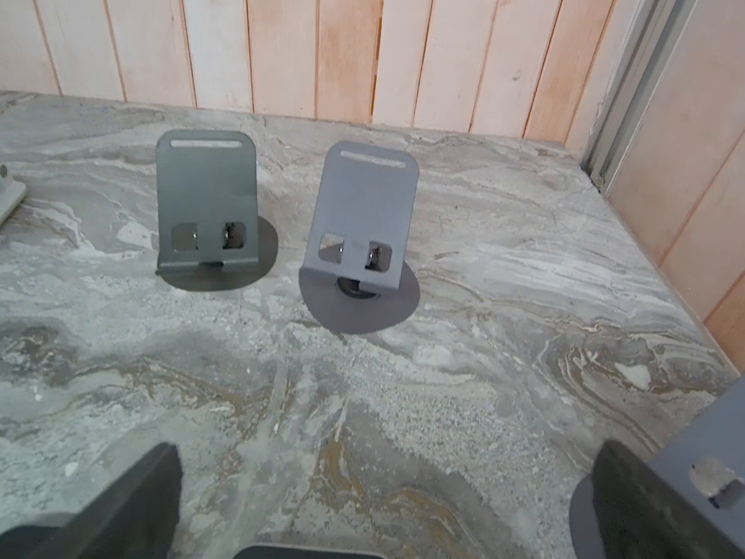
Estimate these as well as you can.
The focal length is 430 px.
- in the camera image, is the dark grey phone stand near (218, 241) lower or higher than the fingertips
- The dark grey phone stand near (218, 241) is higher in the camera image.
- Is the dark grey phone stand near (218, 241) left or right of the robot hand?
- I'd say left.
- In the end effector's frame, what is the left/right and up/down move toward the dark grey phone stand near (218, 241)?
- You'd move 102 millimetres to the left and 45 millimetres down.
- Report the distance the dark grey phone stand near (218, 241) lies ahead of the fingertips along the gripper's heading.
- Roughly 176 millimetres ahead of the tips.
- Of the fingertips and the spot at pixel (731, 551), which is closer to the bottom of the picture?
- The spot at pixel (731, 551) is nearer the bottom of the picture than the fingertips.
